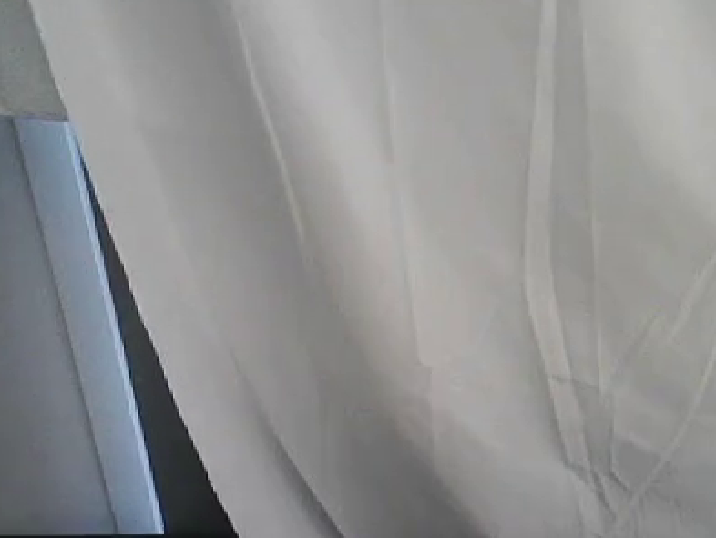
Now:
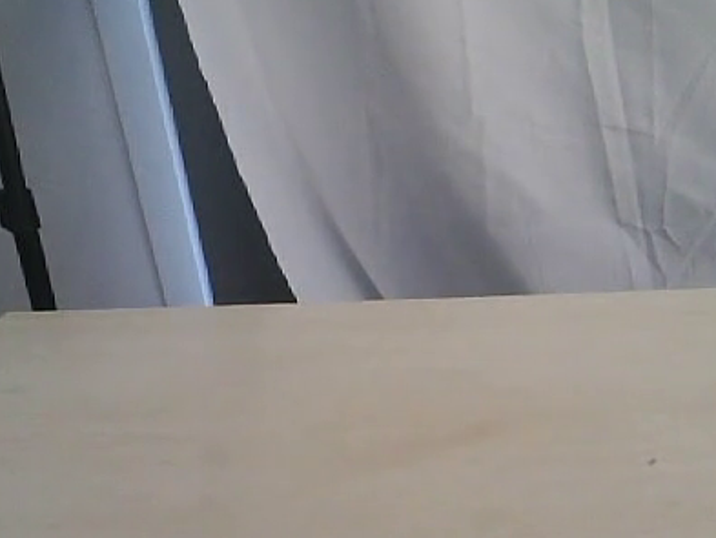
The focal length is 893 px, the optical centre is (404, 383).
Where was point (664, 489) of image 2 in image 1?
out of view
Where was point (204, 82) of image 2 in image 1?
[146, 332]
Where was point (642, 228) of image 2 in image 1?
[590, 471]
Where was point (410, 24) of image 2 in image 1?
[356, 282]
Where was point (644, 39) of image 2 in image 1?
[587, 301]
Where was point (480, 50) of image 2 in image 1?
[425, 307]
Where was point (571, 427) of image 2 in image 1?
out of view
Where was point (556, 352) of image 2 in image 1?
out of view
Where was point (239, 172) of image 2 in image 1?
[181, 414]
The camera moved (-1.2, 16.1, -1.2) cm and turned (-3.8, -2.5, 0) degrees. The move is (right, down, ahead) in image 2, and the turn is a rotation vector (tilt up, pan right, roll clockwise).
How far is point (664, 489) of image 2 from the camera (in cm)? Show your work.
Same point in image 1: out of view, so can't triangulate
Depth ≈ 45.4 cm
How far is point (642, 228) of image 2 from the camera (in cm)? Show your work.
Same point in image 1: (590, 471)
Lens distortion: small
Corrected for the turn = (590, 471) rotated by (3.8, 2.5, 0) degrees = (630, 412)
Shift in y = 412 - 228 = 184 px
Pixels from centre = 412 - 383 = 29 px
Depth = (focal length * move down - pixels from centre * move ahead) / shift = (893 * 16.1 - 29 * (-1.2)) / 184 = (14377.3 - (-34.8)) / 184 = 14412.1 / 184 = 78.3 cm
